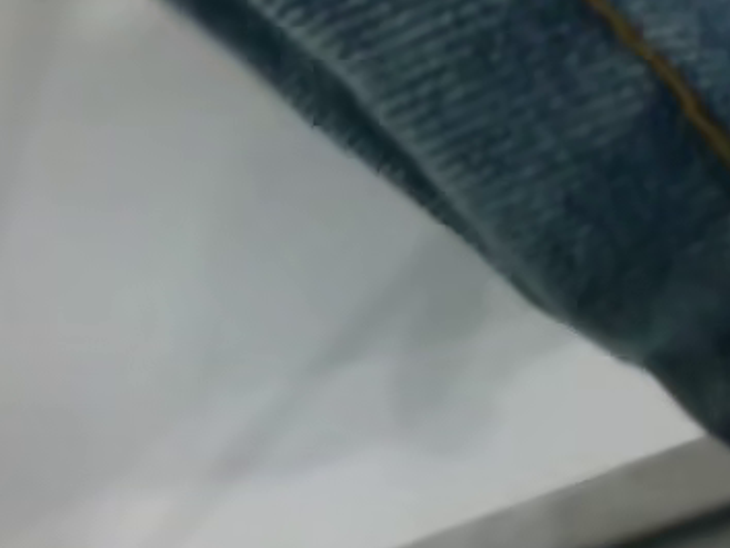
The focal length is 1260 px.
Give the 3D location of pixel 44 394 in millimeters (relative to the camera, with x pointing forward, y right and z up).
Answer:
(190, -48, -18)

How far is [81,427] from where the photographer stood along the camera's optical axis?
194mm

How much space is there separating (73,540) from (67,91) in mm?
73

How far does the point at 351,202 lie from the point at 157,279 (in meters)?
0.03

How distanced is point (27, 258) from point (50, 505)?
4.2 cm

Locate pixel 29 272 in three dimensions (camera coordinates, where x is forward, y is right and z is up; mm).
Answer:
(182, -48, 0)

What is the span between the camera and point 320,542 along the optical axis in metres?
0.22

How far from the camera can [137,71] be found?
0.18 meters

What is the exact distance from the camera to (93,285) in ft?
0.61

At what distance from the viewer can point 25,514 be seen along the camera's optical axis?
0.646 feet

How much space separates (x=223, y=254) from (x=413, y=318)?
3.4cm

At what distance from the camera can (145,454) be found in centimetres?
20.0

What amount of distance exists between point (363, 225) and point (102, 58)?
47mm

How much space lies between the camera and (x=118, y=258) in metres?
0.19

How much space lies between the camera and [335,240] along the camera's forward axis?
196 mm

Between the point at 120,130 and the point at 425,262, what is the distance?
53mm

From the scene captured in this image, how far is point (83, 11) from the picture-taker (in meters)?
0.17

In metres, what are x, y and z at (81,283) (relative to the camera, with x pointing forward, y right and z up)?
(0.185, -0.041, -0.001)
